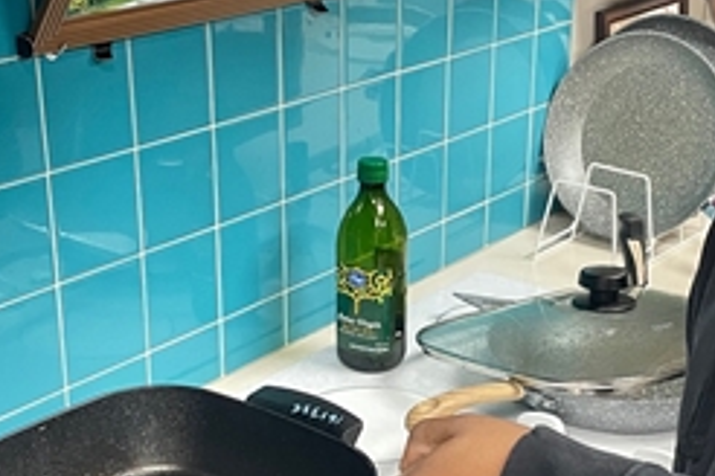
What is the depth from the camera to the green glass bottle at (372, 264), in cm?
146.1
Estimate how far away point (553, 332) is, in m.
1.441
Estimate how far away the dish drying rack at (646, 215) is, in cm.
182.8
